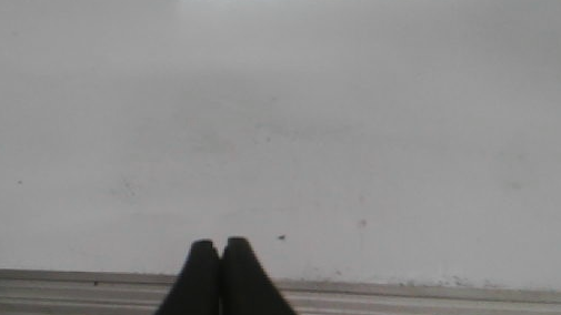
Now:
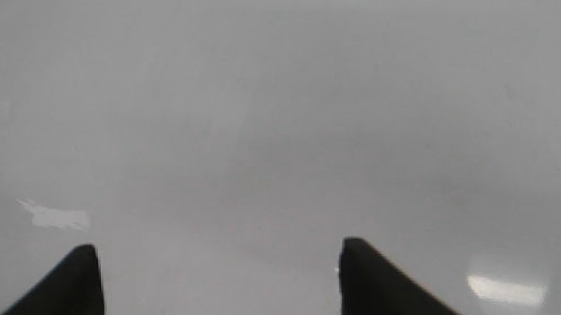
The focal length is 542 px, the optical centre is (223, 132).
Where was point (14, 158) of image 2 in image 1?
out of view
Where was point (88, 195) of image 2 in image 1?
out of view
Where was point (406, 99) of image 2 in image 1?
out of view
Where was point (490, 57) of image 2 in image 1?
out of view
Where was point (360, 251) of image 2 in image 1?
on the gripper
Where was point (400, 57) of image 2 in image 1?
out of view
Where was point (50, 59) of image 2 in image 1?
out of view
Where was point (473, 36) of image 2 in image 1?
out of view
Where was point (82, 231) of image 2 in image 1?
out of view
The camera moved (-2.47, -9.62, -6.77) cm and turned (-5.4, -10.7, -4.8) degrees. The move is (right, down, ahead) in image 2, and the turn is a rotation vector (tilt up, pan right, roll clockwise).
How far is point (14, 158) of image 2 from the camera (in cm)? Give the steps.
In image 1: out of view, so can't triangulate
Depth by eye ≈ 29.9 cm
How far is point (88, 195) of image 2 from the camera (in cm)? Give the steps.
In image 1: out of view, so can't triangulate
Depth by eye ≈ 28.5 cm
